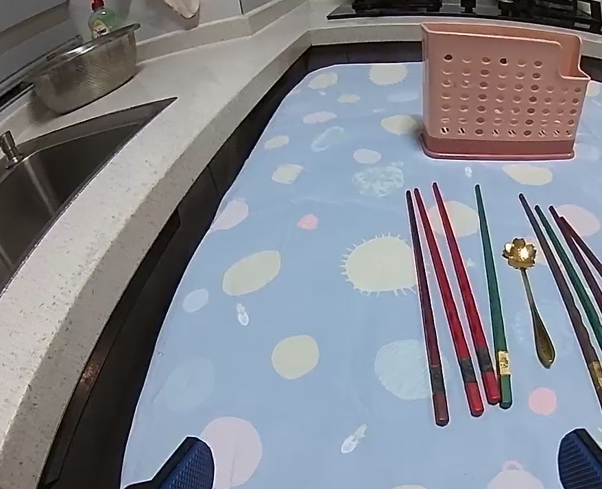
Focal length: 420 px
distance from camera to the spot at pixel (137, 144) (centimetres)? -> 47.5
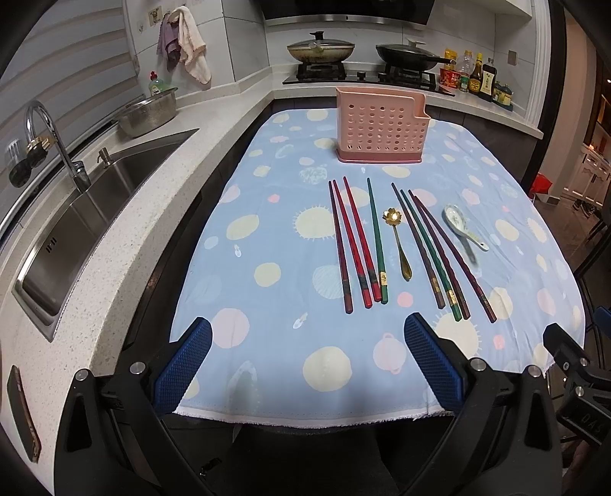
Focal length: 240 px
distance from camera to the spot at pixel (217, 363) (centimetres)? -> 21.4
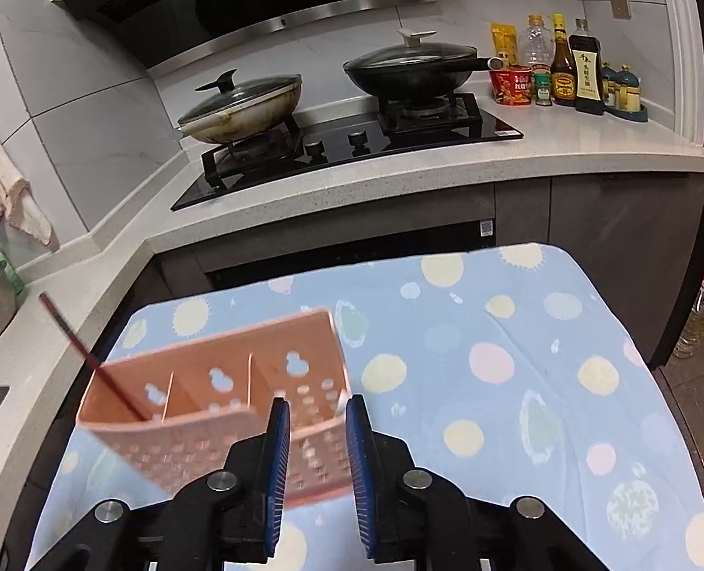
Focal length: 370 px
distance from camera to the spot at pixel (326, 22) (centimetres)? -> 90.1
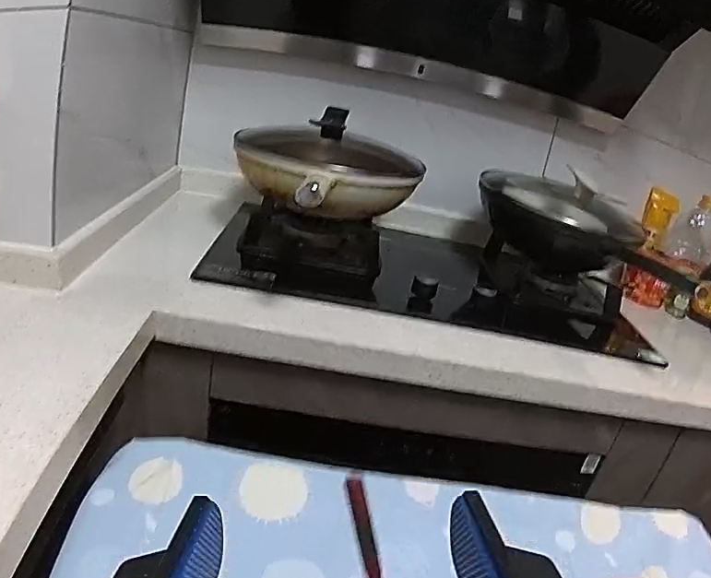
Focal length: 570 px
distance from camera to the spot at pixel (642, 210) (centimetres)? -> 123.6
